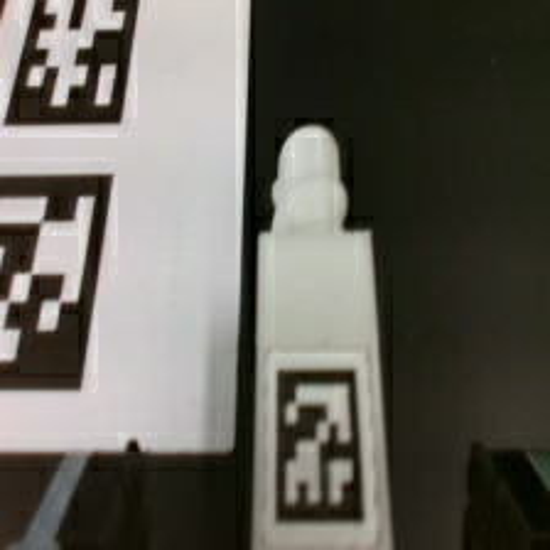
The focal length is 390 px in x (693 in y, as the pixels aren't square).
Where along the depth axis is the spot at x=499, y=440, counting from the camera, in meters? The depth is 0.118 m.
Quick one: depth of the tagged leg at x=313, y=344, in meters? 0.096 m.
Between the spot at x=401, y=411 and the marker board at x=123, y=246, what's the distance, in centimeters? About 9.9 cm.
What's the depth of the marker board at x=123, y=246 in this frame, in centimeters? Estimated at 13.8 cm.
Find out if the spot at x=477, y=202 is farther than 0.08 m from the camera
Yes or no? yes
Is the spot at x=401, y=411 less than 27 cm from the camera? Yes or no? yes
